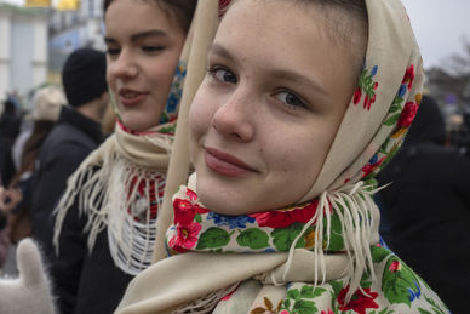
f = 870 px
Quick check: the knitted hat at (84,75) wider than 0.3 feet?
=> Yes
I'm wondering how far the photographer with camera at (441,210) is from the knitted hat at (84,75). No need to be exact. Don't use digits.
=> Five feet
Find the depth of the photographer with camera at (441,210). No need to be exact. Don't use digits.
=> Eleven feet
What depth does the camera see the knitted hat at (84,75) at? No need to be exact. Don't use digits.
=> Twelve feet
